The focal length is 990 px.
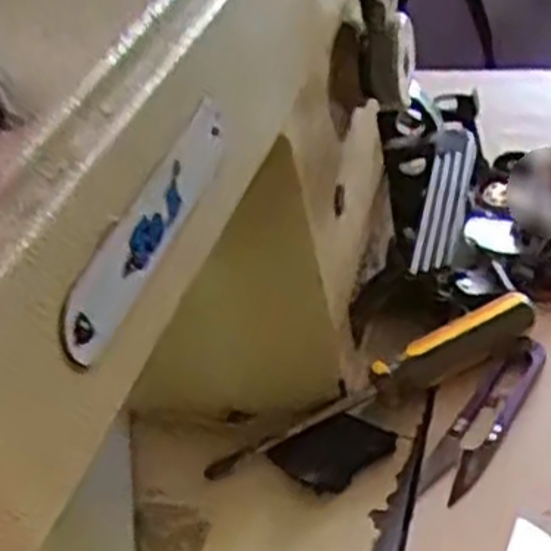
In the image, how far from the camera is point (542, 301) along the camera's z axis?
501 millimetres

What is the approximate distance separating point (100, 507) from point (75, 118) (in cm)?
23.8

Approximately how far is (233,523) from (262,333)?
0.083m

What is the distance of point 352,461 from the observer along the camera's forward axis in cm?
42.2

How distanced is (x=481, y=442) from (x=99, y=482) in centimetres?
17.2

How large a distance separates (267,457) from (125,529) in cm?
6.8

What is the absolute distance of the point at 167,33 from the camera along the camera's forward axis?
29.1 centimetres

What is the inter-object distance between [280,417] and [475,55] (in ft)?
3.664

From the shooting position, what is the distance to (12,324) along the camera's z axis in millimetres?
212

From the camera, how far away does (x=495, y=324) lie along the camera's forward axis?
1.522 feet

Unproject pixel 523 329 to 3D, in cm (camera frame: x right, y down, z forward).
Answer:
(11.9, 2.5, 46.8)

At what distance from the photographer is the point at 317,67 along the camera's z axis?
420 mm

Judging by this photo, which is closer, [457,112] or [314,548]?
[314,548]

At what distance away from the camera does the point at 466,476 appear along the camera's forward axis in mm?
412

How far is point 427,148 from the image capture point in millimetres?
530

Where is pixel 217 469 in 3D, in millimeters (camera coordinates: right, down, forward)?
(-26, 86, 437)

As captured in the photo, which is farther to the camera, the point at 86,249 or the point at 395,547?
the point at 395,547

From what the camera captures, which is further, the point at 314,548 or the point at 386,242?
the point at 386,242

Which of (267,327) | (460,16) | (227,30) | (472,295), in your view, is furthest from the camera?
(460,16)

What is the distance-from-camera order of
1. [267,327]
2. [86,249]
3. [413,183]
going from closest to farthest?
[86,249], [267,327], [413,183]

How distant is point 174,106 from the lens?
0.938 feet

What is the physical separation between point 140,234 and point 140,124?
0.095ft

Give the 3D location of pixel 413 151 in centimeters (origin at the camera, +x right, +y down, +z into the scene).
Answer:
(7.4, -6.6, 53.7)
